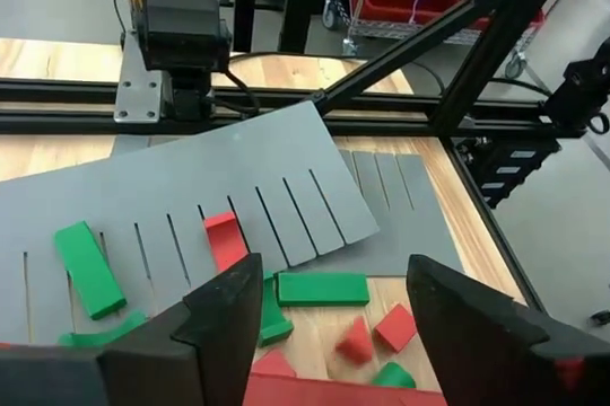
the green block @ [85, 261] L/R of the fingertips: left
lateral correction for the small red block @ [395, 331]: right
claw alignment to the shorter red block @ [353, 347]: 4 cm right, then 18 cm down
forward reach from the jaw tips to the shorter red block @ [353, 347]: 17 cm
TCP to the small red block @ [395, 331] along tool axis: 19 cm
Cam view up-or-down from the gripper's centerline for the small red block @ [395, 331]: down
